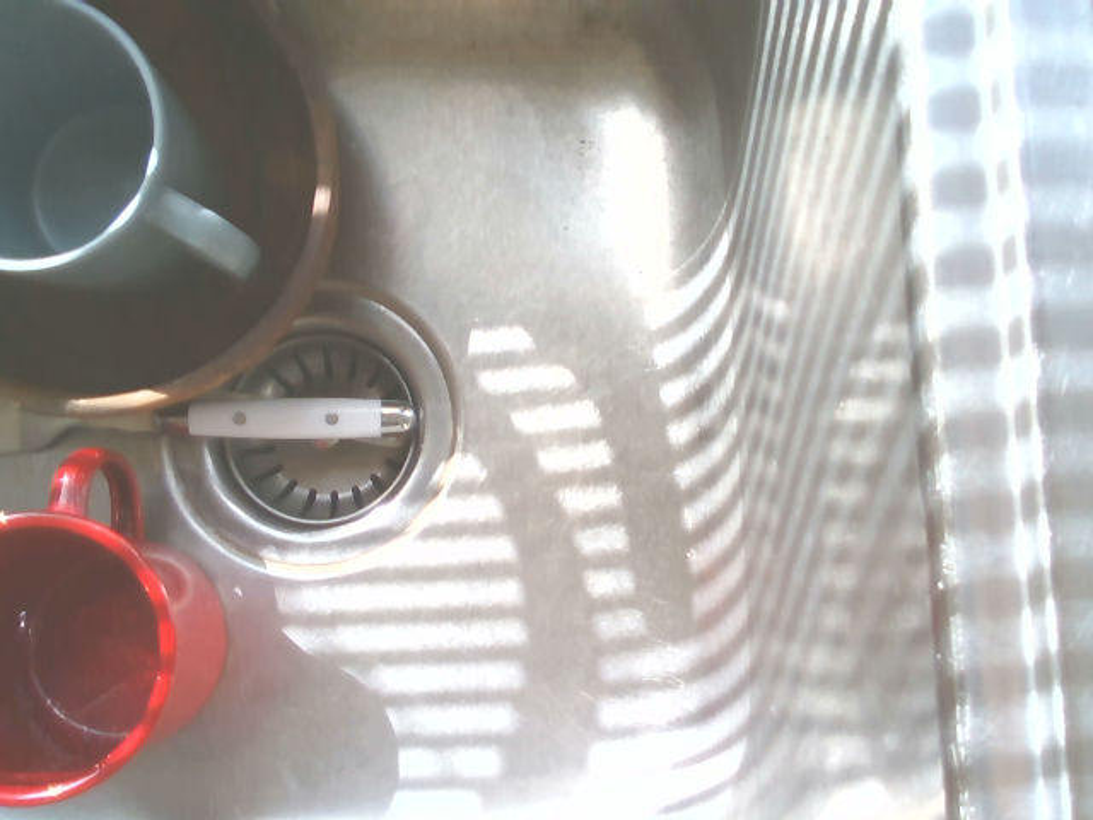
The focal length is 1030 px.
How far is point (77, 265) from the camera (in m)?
0.32
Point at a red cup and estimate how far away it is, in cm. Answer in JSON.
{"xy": [84, 656], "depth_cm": 40.2}
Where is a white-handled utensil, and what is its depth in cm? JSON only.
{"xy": [291, 417], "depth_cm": 40.2}
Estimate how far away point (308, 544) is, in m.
0.41
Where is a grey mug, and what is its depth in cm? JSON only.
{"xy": [84, 146], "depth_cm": 40.6}
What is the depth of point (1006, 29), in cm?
21.5
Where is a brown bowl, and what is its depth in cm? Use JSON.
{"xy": [291, 222], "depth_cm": 38.3}
